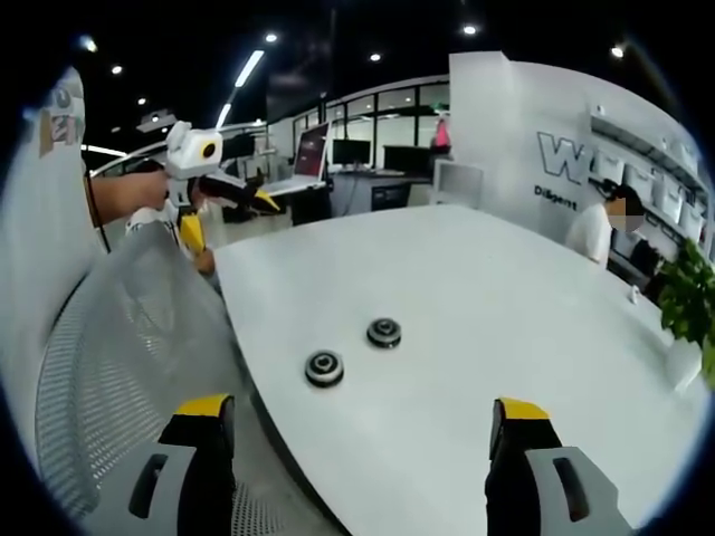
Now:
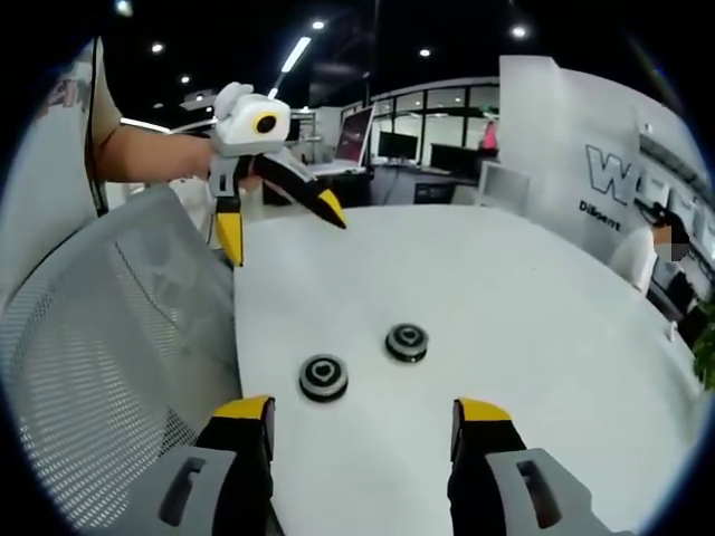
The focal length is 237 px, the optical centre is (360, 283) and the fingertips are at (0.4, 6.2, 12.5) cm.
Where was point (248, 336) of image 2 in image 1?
[250, 342]
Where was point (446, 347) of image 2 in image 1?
[420, 334]
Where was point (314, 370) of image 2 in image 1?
[317, 362]
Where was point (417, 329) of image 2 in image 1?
[391, 322]
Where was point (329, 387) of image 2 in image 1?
[330, 374]
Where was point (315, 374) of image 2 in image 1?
[318, 366]
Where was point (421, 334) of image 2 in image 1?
[395, 325]
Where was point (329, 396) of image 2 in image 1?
[330, 382]
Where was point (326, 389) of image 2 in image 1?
[328, 376]
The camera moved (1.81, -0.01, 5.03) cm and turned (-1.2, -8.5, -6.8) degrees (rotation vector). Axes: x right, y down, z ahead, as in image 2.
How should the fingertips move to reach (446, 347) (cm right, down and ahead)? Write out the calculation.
Match in image 1: (420, 334)
Lens distortion: small
Without the rotation = (420, 334) rotated by (1.2, 8.5, 6.8) degrees = (452, 340)
Parallax in y = 340 - 347 = -7 px, too small to triangulate
Estimated depth: about 24.6 cm
Right of the camera: about 9.6 cm
Down from the camera: about 7.2 cm
Offset = (right, down, depth) - fingertips = (9.6, 7.2, 24.6) - (0.4, 6.2, 12.5) = (9.2, 1.0, 12.1) cm
Between the fingers? no
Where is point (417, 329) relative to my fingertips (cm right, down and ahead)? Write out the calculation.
Match in image 1: (391, 322)
Lens distortion: small
Without the rotation = (391, 322) rotated by (1.2, 8.5, 6.8) degrees = (423, 324)
Parallax in x = 423 - 417 = 6 px, too small to triangulate
Estimated depth: about 24.0 cm
Right of the camera: about 5.9 cm
Down from the camera: about 4.8 cm
Offset = (right, down, depth) - fingertips = (5.9, 4.8, 24.0) - (0.4, 6.2, 12.5) = (5.5, -1.4, 11.5) cm
Between the fingers? no
